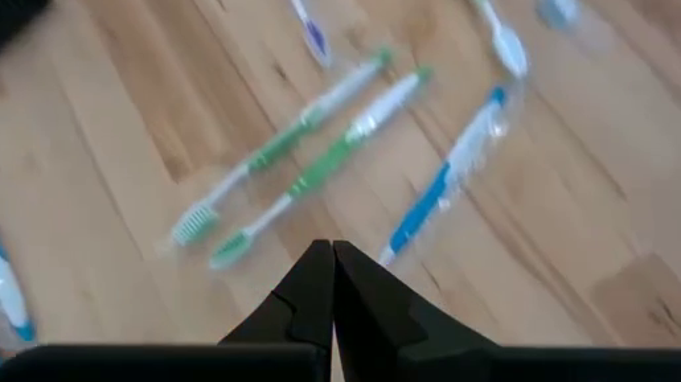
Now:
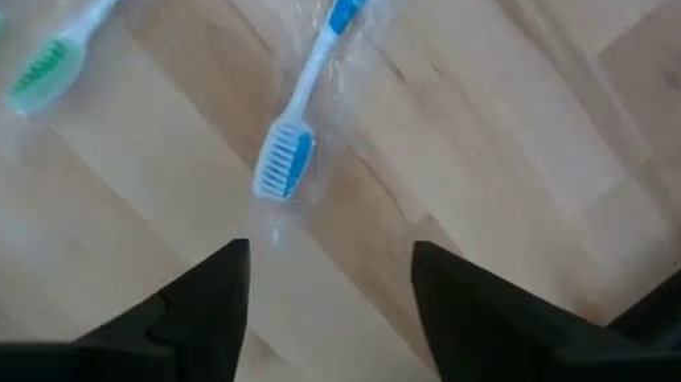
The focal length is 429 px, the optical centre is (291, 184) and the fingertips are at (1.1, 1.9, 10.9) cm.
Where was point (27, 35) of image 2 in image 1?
[229, 227]
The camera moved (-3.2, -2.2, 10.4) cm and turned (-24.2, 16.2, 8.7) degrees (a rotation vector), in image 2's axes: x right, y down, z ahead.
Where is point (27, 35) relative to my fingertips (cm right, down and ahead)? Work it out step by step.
Same point in image 1: (229, 227)
Lens distortion: small
With the camera's turn undone = (229, 227) rotated by (24.2, -16.2, -8.7) degrees = (82, 56)
Parallax in x = 82 - 27 = 55 px
Pixels from centre = 82 - 291 = -209 px
Depth = (focal length · move right - pixels from centre · move ahead) / parallax = (429 · (-3.2) - (-209) · 10.4) / 55 = (-1372.8 - (-2173.6)) / 55 = 800.8 / 55 = 14.6 cm
Right of the camera ≈ -9.2 cm
Down from the camera ≈ -5.1 cm
From the fingertips = (right, down, depth) - fingertips = (-9.2, -5.1, 14.6) - (1.1, 1.9, 10.9) = (-10.3, -7.0, 3.7) cm
Would the fingertips close on that exact spot? no
